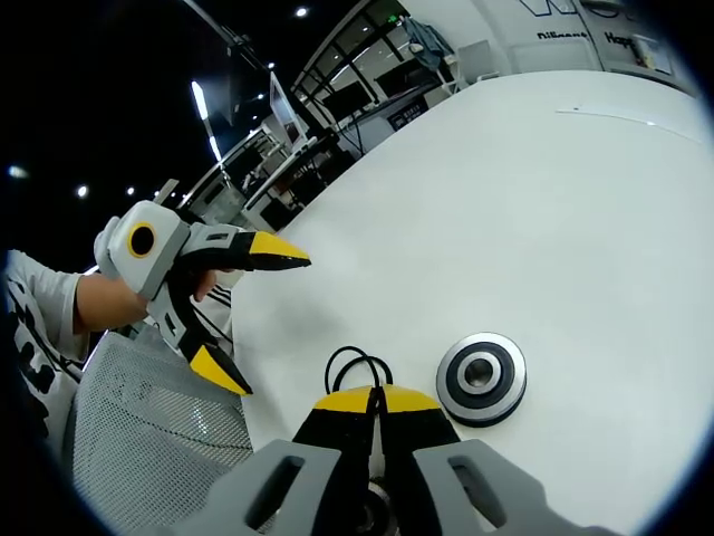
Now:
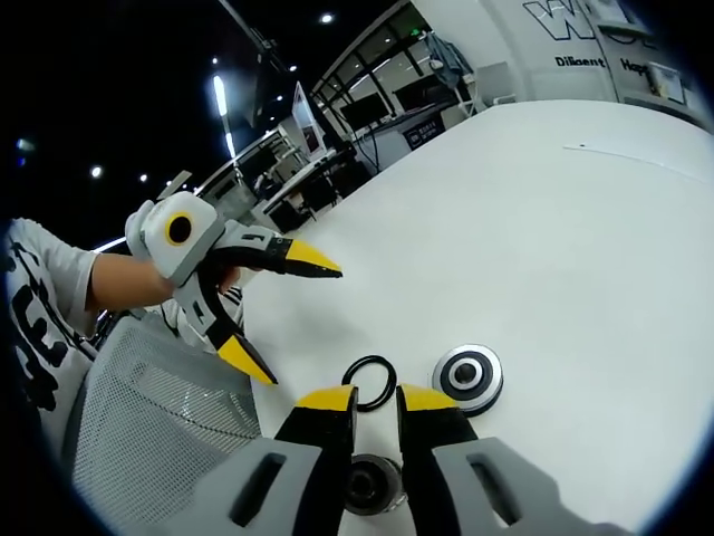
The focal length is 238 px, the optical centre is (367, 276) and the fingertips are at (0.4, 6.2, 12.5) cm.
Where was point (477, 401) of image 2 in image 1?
[495, 408]
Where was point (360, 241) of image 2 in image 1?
[344, 226]
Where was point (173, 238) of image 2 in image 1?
[136, 250]
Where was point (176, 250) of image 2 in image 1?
[142, 262]
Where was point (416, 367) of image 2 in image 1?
[415, 365]
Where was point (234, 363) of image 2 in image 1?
[206, 375]
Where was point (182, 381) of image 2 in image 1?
[173, 397]
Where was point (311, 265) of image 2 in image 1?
[277, 256]
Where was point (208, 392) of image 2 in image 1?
[199, 406]
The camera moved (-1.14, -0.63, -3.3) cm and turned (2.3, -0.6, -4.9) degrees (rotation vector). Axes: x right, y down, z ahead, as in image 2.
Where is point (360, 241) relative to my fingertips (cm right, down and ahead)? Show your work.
Same point in image 1: (344, 226)
Lens distortion: small
Without the rotation = (344, 226) rotated by (-2.3, 0.6, 4.9) degrees = (351, 234)
Shift in x = 351 - 360 = -9 px, too small to triangulate
Estimated depth ≈ 35.8 cm
Right of the camera = (x - centre x) * depth / focal length = (360 - 367) * 35.8 / 238 = -1.1 cm
Down from the camera = (y - centre y) * depth / focal length = (241 - 276) * 35.8 / 238 = -5.3 cm
Offset = (right, down, depth) - fingertips = (-1.1, -5.3, 35.8) - (0.4, 6.2, 12.5) = (-1.5, -11.5, 23.3) cm
Between the fingers? no
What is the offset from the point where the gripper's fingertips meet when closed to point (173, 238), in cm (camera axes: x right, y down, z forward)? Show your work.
Same point in image 1: (136, 250)
Lens distortion: too large to triangulate
Estimated depth ≈ 14.5 cm
Right of the camera ≈ -15.9 cm
Down from the camera ≈ -3.1 cm
Offset = (right, down, depth) - fingertips = (-15.9, -3.1, 14.5) - (0.4, 6.2, 12.5) = (-16.3, -9.3, 2.0) cm
Between the fingers? no
